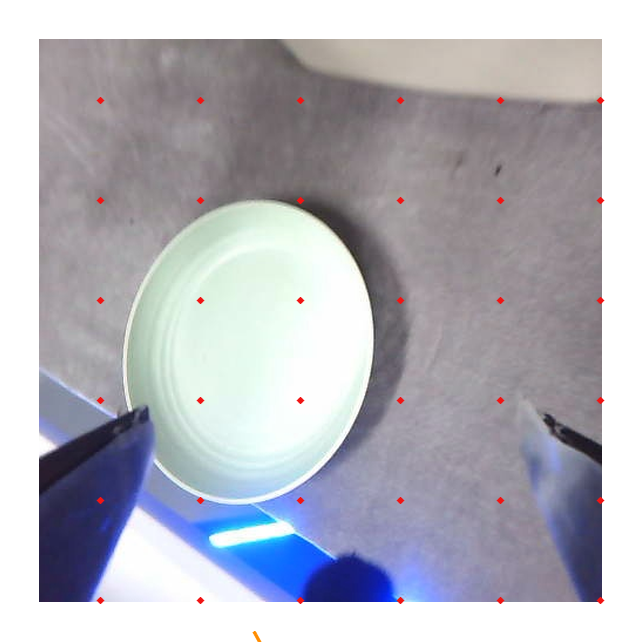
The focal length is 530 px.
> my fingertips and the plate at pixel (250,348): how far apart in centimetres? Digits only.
23.9
